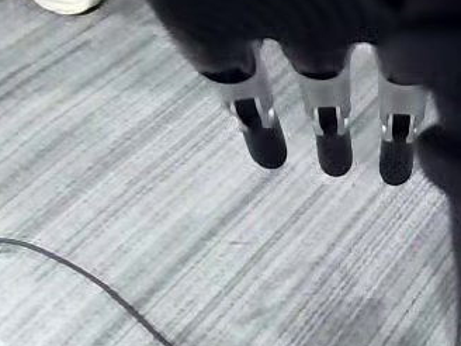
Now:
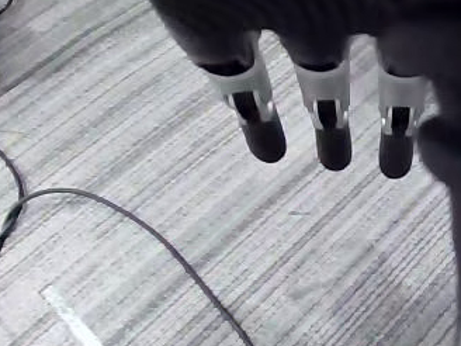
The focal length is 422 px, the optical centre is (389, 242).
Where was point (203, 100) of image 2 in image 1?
[137, 138]
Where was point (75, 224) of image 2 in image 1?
[12, 269]
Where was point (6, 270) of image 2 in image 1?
out of view
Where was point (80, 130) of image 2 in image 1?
[11, 173]
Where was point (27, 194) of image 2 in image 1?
out of view
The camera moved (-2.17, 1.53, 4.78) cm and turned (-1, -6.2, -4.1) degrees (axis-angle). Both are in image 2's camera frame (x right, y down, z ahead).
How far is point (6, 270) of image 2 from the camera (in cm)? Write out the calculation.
Same point in image 1: out of view, so can't triangulate
Depth by eye ≈ 49.9 cm
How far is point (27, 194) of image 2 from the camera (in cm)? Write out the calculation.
Same point in image 1: out of view, so can't triangulate
Depth by eye ≈ 53.4 cm
